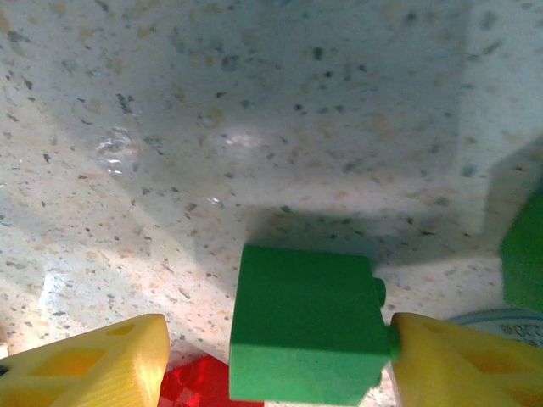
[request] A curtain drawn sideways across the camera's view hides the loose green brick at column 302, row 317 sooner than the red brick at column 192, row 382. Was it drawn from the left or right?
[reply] right
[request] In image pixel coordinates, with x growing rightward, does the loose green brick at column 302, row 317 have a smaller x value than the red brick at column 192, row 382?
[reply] no
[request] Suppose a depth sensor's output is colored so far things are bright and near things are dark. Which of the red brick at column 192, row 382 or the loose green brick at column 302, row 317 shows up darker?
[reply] the loose green brick
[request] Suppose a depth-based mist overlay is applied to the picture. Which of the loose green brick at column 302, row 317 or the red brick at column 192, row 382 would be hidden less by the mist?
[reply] the loose green brick
